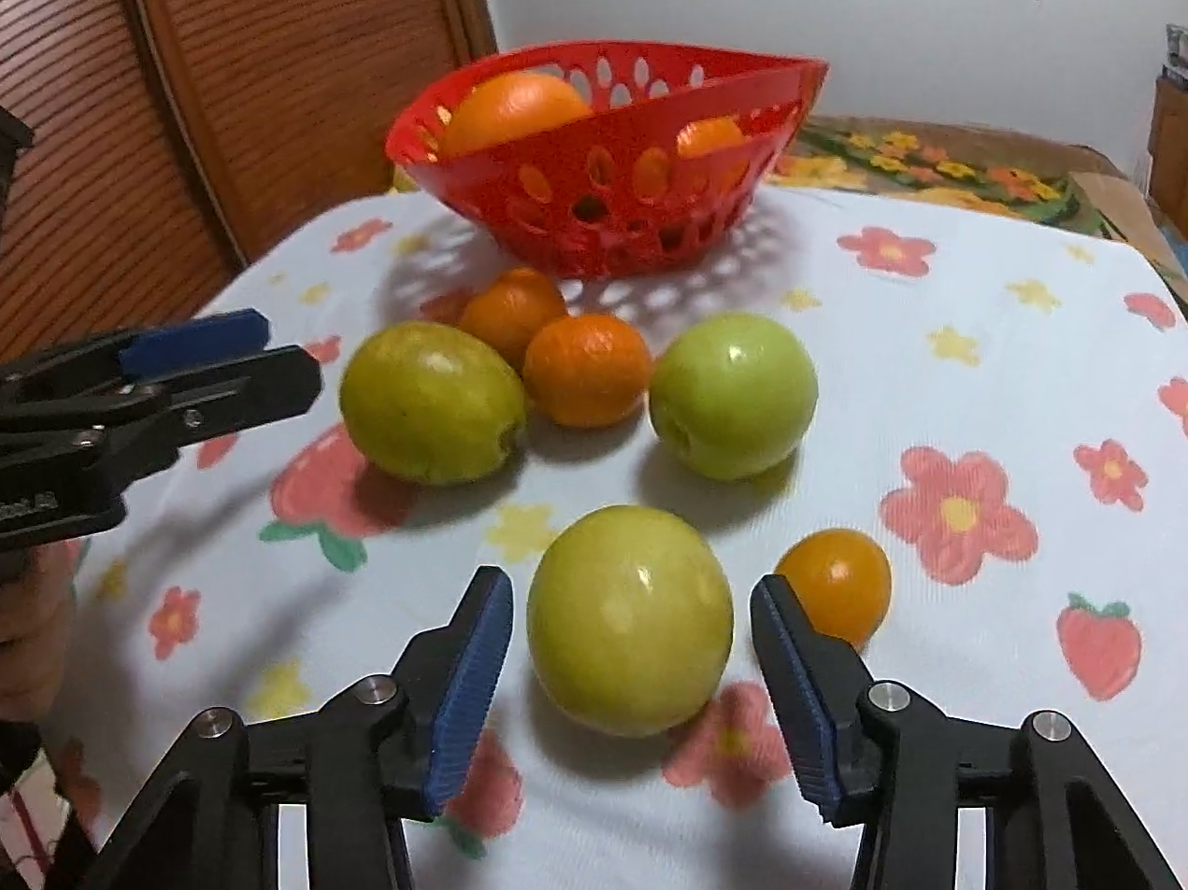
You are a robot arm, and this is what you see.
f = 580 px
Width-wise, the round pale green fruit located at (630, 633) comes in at 4.4 cm.
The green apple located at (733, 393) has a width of 5.2 cm.
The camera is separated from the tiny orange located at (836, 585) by 12.9 cm.
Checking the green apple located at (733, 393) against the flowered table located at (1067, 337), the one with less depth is the green apple.
